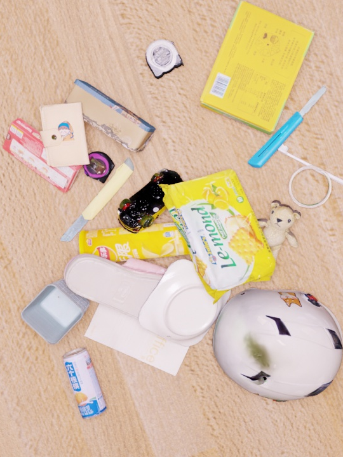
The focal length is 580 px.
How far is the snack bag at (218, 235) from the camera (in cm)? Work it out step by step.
Opposite edges: (196, 178), (243, 284)
Real size parallel to the image plane ≈ 22.1 cm
Size in the image = √((243 − 196)² + (284 − 178)²) = 116 px
Distance from the camera = focal length × real size / size in the image = 580 × 22.1 / 116 = 110.5 cm
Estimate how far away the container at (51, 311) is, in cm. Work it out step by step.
Opposite edges: (73, 292), (35, 331)
Real size parallel to the image plane ≈ 10.7 cm
Size in the image = √((73 − 35)² + (331 − 292)²) = 54 px
Distance from the camera = focal length × real size / size in the image = 580 × 10.7 / 54 = 114.9 cm
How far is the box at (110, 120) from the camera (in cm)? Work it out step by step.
Opposite edges: (70, 91), (147, 142)
Real size parallel to the image plane ≈ 17.8 cm
Size in the image = √((147 − 70)² + (142 − 91)²) = 92 px
Distance from the camera = focal length × real size / size in the image = 580 × 17.8 / 92 = 112.2 cm
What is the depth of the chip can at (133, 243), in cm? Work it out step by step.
Opposite edges: (78, 249), (184, 239)
Real size parallel to the image plane ≈ 21.0 cm
Size in the image = √((184 − 78)² + (249 − 239)²) = 106 px
Distance from the camera = focal length × real size / size in the image = 580 × 21.0 / 106 = 114.9 cm
